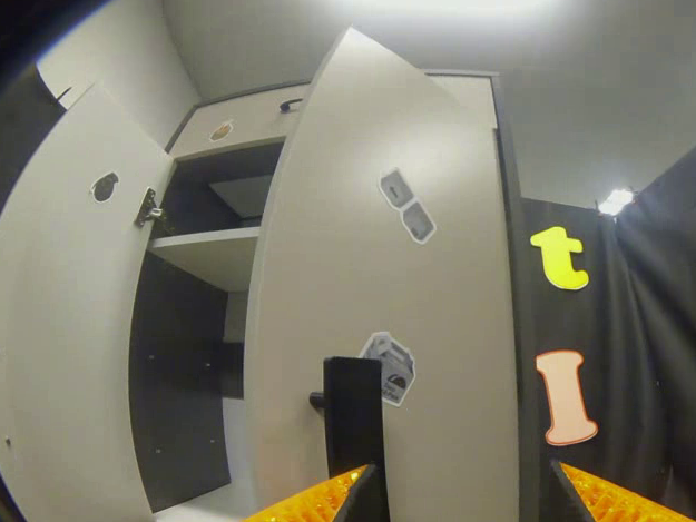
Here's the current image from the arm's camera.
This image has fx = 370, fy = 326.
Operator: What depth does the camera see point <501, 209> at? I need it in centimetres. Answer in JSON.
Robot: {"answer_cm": 37.5}
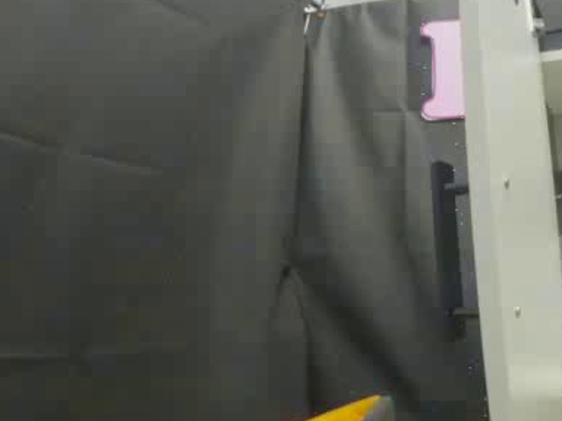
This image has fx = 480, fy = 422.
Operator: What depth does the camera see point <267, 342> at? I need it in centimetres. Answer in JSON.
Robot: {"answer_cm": 104.6}
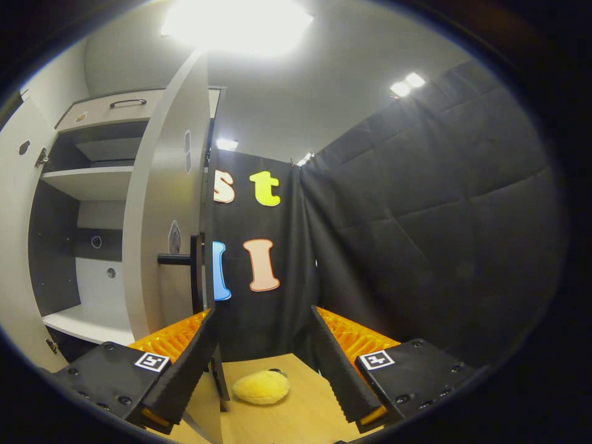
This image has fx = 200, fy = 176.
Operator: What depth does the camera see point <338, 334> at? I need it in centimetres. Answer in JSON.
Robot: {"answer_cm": 10.4}
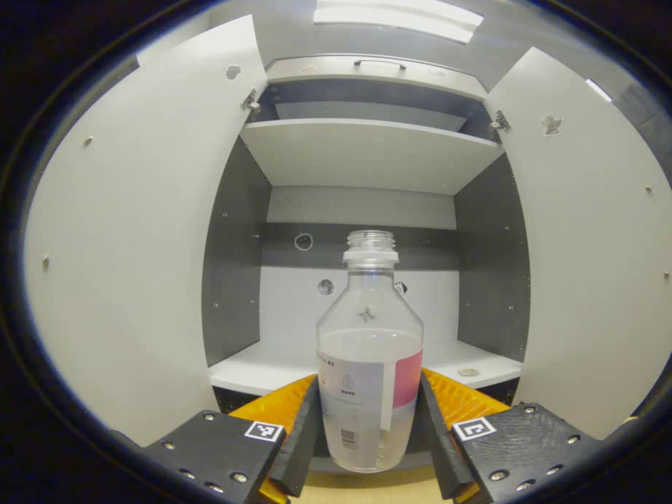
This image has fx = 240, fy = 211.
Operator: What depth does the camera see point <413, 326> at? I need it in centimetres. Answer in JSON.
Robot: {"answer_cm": 10.1}
